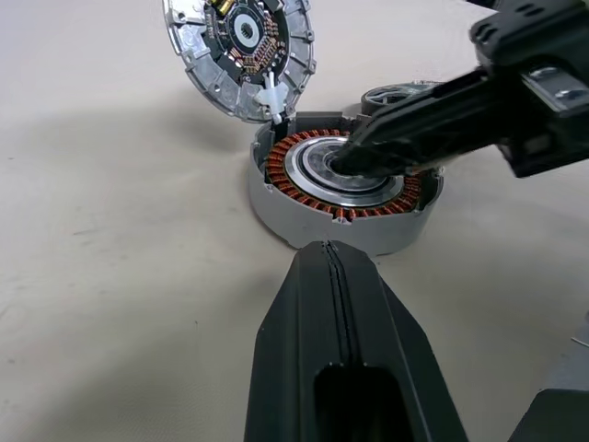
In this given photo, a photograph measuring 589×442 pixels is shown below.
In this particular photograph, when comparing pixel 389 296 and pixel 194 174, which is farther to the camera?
pixel 194 174

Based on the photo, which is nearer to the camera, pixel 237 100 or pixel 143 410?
pixel 143 410

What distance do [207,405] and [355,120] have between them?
0.16 metres

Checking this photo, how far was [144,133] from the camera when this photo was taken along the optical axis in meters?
0.22

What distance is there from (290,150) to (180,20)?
0.243ft

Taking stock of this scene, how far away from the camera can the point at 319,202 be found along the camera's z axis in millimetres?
158

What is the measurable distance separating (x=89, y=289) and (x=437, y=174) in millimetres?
160

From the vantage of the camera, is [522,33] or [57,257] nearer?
[522,33]

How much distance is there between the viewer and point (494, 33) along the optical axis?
131mm

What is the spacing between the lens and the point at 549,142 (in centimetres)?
13.3

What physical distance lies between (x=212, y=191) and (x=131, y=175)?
0.144 feet

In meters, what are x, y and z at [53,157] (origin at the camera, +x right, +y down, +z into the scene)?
(-0.130, -0.035, 0.194)

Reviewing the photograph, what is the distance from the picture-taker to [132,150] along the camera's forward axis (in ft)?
0.68

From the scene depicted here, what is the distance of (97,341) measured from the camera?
0.406ft

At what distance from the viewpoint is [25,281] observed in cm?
13.8

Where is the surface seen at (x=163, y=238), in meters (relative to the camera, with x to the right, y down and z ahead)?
(-0.058, 0.007, 0.161)

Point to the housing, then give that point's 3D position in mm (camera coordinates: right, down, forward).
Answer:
[342, 189], at (22, -14, 163)

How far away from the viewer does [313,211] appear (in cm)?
14.5
